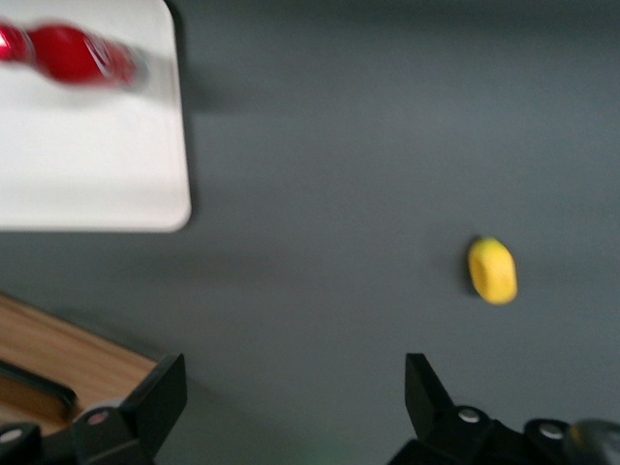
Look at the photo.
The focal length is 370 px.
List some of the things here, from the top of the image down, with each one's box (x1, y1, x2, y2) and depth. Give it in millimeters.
1. white tray: [0, 0, 191, 232], 440 mm
2. red bottle: [0, 22, 145, 87], 290 mm
3. yellow mango: [468, 237, 517, 305], 446 mm

